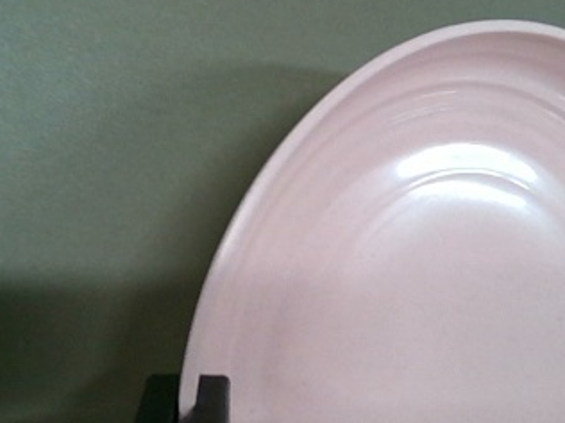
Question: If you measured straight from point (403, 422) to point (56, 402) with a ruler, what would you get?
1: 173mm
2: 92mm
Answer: 2

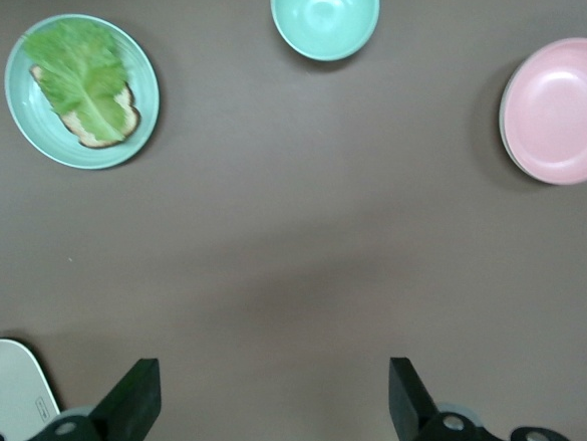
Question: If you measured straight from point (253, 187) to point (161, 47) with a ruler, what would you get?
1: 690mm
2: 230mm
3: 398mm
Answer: 2

